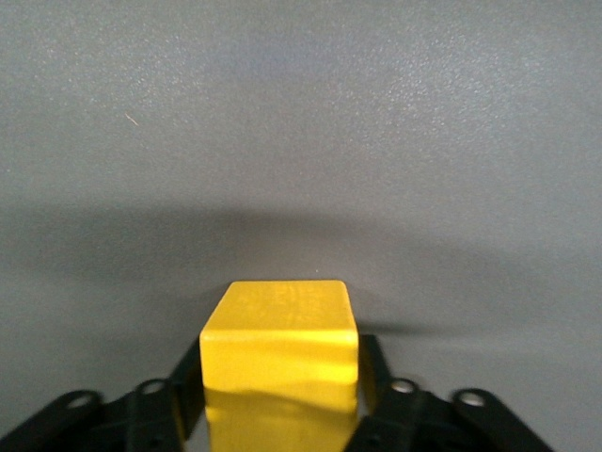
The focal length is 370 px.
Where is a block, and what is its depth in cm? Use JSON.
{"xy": [278, 339], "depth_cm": 11.4}
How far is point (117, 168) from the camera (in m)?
0.152
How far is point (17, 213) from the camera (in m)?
0.155
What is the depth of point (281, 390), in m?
0.116
